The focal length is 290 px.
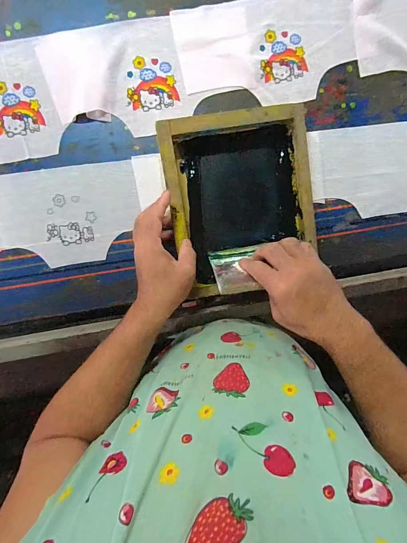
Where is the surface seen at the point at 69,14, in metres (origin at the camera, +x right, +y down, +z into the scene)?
(-0.199, -0.381, 0.431)

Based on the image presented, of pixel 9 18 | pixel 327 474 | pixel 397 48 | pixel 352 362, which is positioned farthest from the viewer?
pixel 397 48

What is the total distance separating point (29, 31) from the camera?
1.404 ft

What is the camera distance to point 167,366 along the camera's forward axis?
0.406 metres

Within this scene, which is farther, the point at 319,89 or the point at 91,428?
the point at 319,89

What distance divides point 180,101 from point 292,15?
0.222m

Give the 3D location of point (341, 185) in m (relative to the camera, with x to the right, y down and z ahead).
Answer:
(0.240, -0.148, 0.502)

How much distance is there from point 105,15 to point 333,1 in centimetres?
35.7

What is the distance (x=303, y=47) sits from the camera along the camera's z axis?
46.5 cm

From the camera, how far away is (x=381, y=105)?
494mm

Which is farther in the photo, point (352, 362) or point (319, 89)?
point (319, 89)

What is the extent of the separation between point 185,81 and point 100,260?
314 mm

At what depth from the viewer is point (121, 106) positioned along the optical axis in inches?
17.74

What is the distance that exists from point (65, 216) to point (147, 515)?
1.336ft

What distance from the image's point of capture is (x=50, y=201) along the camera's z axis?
1.502 ft

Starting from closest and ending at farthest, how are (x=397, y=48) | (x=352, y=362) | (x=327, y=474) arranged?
(x=327, y=474)
(x=352, y=362)
(x=397, y=48)

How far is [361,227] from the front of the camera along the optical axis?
0.521 metres

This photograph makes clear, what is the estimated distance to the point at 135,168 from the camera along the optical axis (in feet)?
1.519

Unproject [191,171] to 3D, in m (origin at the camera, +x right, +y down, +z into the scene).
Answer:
(-0.020, -0.163, 0.471)

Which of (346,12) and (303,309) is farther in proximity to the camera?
(346,12)

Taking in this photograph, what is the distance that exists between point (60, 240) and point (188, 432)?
0.348 metres

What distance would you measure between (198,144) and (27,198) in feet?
0.926

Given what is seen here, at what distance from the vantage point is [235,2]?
44.6 centimetres
